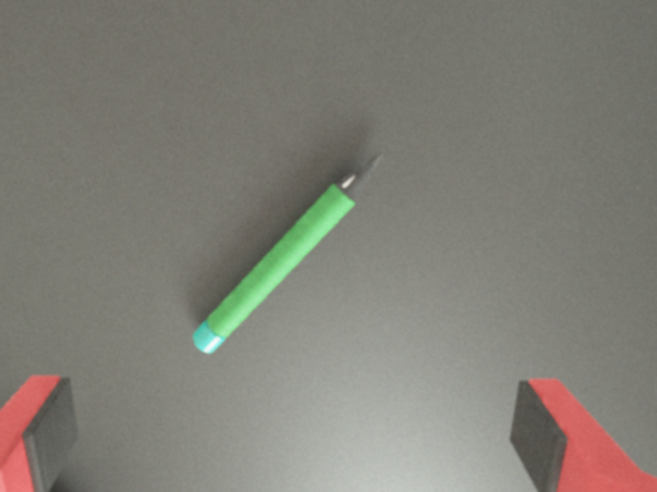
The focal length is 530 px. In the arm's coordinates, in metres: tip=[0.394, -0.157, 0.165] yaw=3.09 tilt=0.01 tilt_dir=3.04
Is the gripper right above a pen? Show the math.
Pen: at (283, 257)
Spot straight below the gripper: (290, 267)
Offset right in the image ~ -0.002 m
Offset up in the image ~ 0.007 m
Image right, in the arm's axes = (cos(yaw), sin(yaw)) = (cos(3.09), sin(3.09)) = (-0.999, 0.052)
Image up, in the arm's axes = (-sin(yaw), cos(yaw)) = (-0.052, -0.999)
Move = offset right * image right + offset up * image up = -0.002 * (-0.999, 0.052) + 0.007 * (-0.052, -0.999) = (0.002, -0.007) m
New position = tip + move = (0.394, -0.157) + (0.002, -0.007) = (0.396, -0.164) m
Distance to move = sqrt(0.002**2 + (-0.007)**2) = 0.007 m
Lined up (within 0.02 m)? 0.007 < 0.02, so yes
